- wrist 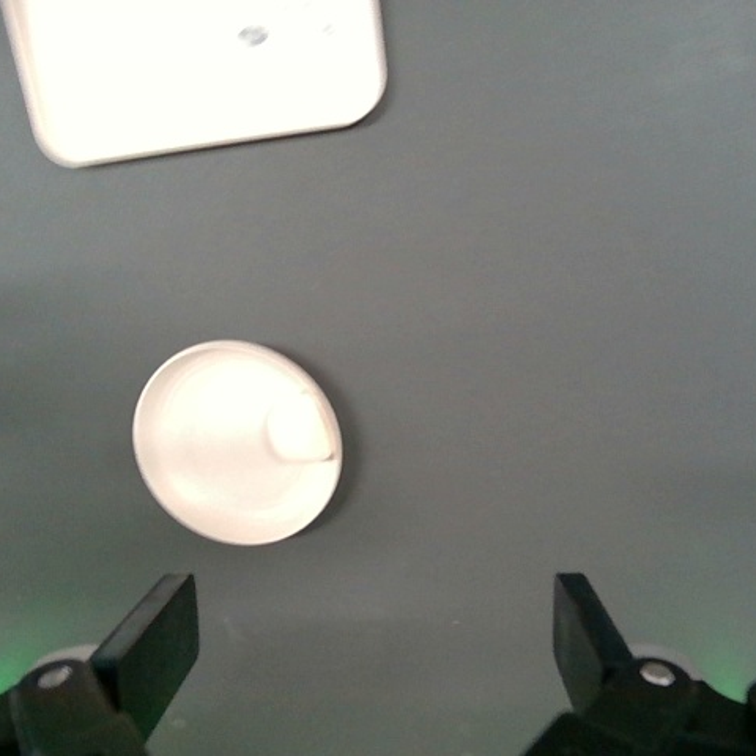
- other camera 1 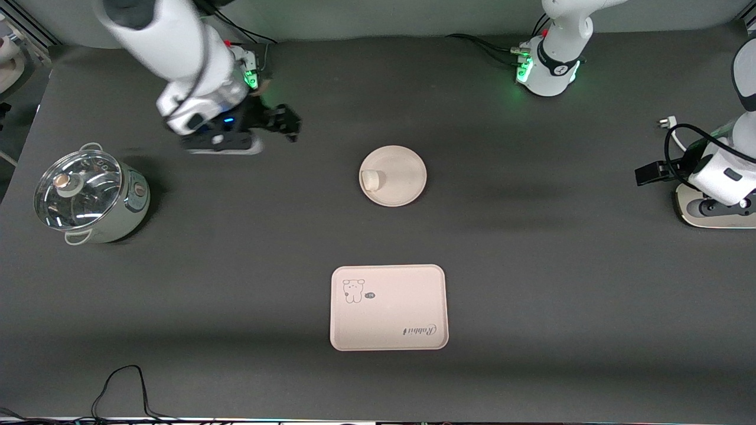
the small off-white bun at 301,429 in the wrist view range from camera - 55cm
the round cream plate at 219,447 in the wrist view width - 20cm
